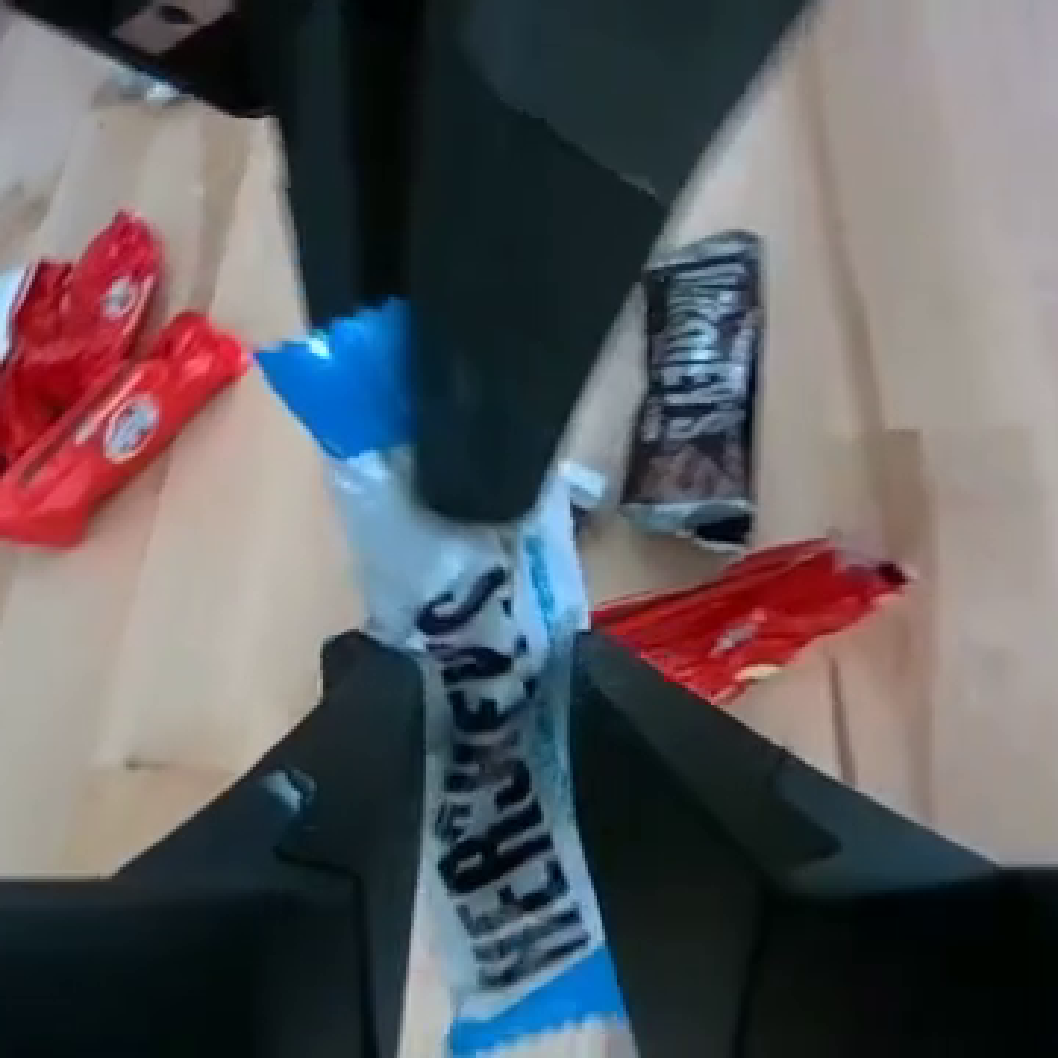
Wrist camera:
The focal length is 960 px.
is the brown candy seen at (x=695, y=339) over 5 cm wide
Return a boolean.
False
How far is the brown candy seen at (x=695, y=339) from where the picture was taken?
22.3 cm
